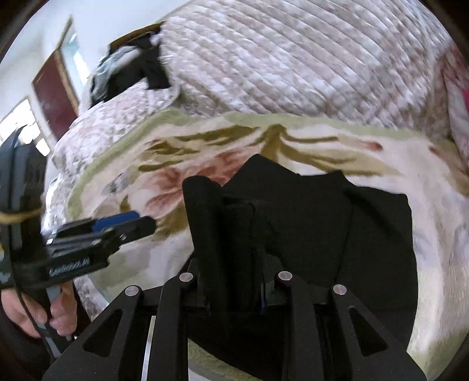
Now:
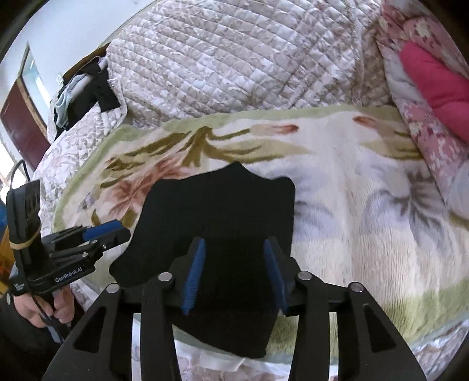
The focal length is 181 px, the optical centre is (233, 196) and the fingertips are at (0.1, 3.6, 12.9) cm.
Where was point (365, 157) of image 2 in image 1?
[448, 189]
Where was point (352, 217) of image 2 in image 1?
[443, 248]
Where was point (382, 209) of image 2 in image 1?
[466, 242]
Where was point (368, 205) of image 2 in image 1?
[456, 237]
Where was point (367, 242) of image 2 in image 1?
[455, 273]
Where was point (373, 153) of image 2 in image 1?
[450, 186]
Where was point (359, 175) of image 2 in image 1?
[446, 206]
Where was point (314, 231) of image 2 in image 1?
[421, 260]
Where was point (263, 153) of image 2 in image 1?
[361, 167]
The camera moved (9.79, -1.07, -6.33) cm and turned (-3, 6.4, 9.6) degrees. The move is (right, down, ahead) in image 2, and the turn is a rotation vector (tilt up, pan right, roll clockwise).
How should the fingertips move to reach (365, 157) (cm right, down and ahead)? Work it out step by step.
Match in image 1: (448, 189)
Lens distortion: too large to triangulate
Depth by eye ≈ 20.5 cm
Right of the camera ≈ 19.1 cm
Down from the camera ≈ -5.7 cm
Offset = (right, down, depth) − fingertips = (19.1, -5.7, 20.5) − (0.1, 3.6, 12.9) = (19.0, -9.3, 7.6) cm
Between the fingers? no
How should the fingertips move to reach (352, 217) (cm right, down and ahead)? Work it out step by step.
Match in image 1: (443, 248)
Lens distortion: too large to triangulate
Depth by eye ≈ 18.0 cm
Right of the camera ≈ 14.1 cm
Down from the camera ≈ 2.5 cm
Offset = (right, down, depth) − fingertips = (14.1, 2.5, 18.0) − (0.1, 3.6, 12.9) = (14.0, -1.1, 5.1) cm
Between the fingers? no
